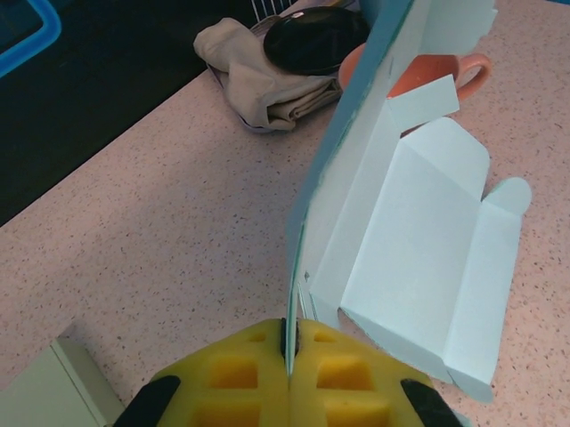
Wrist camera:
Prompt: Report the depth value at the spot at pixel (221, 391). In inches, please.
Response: 2.3 inches

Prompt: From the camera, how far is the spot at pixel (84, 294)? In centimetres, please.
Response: 37.8 centimetres

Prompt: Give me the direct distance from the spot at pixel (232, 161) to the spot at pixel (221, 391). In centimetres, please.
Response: 39.1 centimetres

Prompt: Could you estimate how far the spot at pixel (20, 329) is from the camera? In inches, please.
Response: 14.7 inches

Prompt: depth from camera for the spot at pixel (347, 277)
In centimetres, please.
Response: 22.7 centimetres

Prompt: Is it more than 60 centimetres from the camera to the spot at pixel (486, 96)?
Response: no

